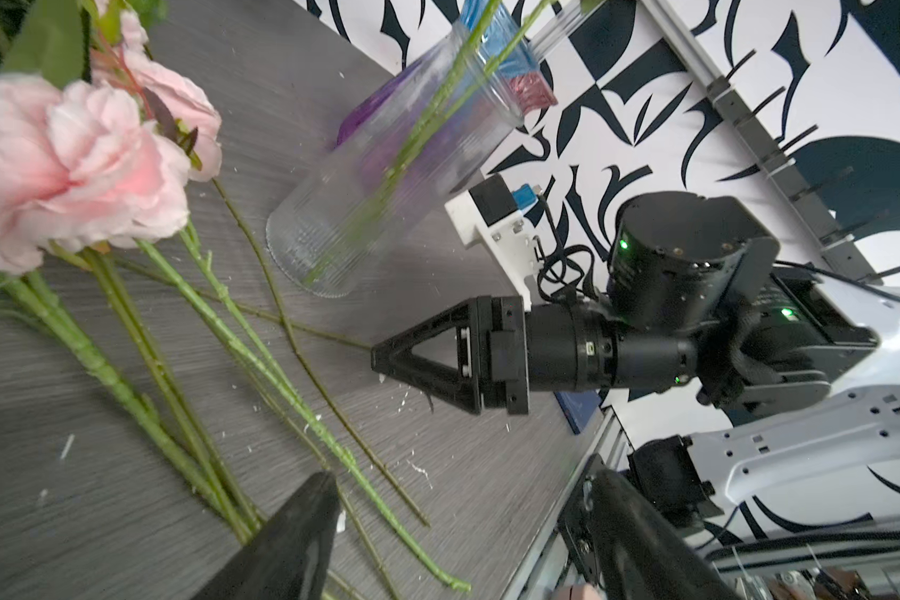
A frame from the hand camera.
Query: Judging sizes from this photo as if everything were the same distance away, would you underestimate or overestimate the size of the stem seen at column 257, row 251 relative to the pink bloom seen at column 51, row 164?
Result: underestimate
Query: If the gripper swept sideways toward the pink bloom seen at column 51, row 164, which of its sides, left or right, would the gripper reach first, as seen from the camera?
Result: right
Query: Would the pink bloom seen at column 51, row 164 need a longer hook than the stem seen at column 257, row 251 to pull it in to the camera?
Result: no
